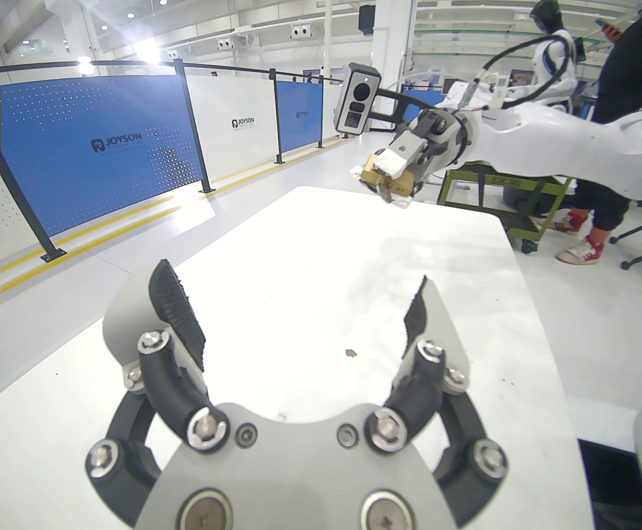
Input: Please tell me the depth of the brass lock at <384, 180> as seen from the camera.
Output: Around 0.199 metres.
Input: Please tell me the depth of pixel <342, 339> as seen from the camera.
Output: Around 0.314 metres.
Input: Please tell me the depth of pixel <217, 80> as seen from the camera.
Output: Around 2.273 metres.
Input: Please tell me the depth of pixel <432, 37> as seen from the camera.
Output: Around 4.195 metres.
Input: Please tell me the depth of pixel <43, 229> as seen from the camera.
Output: Around 1.436 metres.
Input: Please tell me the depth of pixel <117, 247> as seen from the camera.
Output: Around 1.668 metres.
